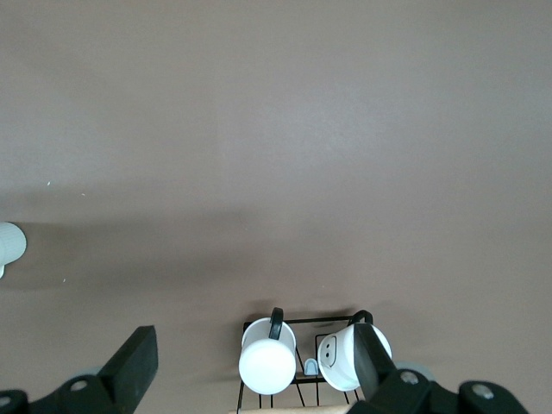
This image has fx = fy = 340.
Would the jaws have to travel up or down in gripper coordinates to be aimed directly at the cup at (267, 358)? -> Down
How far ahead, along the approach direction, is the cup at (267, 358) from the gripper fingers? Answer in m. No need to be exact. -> About 0.31 metres
